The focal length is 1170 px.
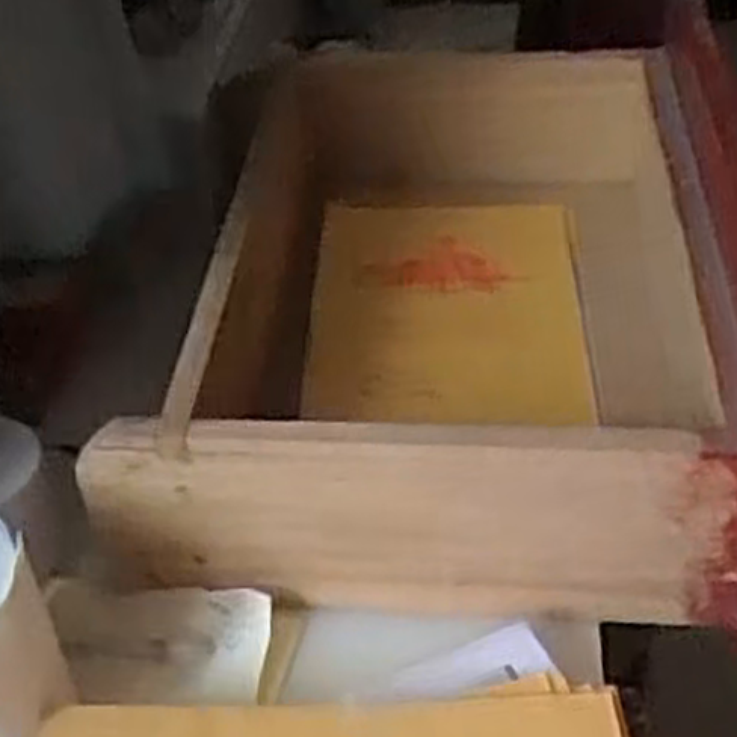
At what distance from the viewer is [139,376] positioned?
78.7cm

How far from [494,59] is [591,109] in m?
0.083

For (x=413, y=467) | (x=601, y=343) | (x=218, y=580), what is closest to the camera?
(x=413, y=467)

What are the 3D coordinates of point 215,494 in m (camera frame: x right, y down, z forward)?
(-0.077, 0.063, 0.587)

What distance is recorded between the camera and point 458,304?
81.9 cm

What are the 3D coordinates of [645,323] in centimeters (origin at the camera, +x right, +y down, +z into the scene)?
(19.8, -3.2, 84.7)

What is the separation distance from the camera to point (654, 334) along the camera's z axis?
0.844 metres

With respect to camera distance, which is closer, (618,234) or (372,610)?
(372,610)

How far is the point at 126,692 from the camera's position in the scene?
59.8 cm

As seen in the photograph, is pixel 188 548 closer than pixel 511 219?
Yes

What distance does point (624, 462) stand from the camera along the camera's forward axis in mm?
550

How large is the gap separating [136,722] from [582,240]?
0.512 meters

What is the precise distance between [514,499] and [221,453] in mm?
143

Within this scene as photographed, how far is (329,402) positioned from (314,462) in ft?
0.610

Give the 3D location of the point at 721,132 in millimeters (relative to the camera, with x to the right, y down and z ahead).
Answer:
(224, -151, 751)

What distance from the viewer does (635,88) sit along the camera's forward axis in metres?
0.890

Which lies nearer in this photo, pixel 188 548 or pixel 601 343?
pixel 188 548

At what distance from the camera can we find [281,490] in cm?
58.3

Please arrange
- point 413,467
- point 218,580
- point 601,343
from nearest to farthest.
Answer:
point 413,467
point 218,580
point 601,343

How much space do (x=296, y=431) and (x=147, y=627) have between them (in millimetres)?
146

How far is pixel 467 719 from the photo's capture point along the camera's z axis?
539 mm

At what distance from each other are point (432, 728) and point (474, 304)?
0.358 m

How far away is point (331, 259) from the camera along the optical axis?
2.736 ft
